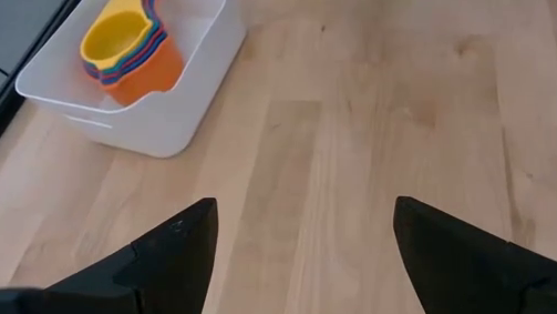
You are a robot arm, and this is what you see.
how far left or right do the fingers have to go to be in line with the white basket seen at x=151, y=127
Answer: left: 0.109 m
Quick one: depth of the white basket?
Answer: 0.283 m
